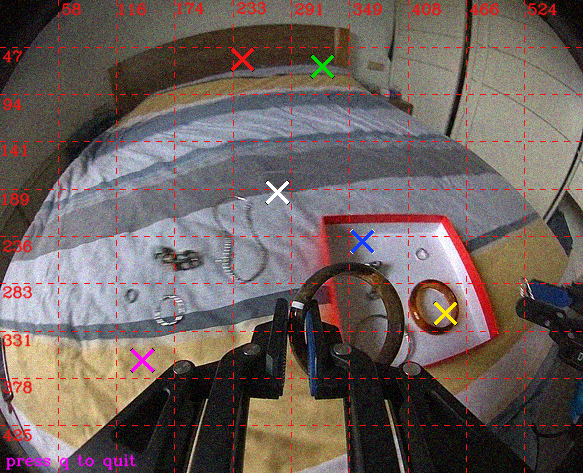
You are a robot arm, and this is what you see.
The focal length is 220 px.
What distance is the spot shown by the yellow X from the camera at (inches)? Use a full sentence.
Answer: From where the picture was taken, the spot shown by the yellow X is about 9.2 inches away.
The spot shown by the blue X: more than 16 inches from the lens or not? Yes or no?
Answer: No.
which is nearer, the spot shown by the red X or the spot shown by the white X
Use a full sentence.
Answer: In the comparison between the spot shown by the red X and the spot shown by the white X, the closer to the camera is the spot shown by the white X.
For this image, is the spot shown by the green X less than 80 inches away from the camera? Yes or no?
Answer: Yes.
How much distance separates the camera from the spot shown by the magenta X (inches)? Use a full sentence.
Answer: The scene depth at the spot shown by the magenta X is 7.5 inches.
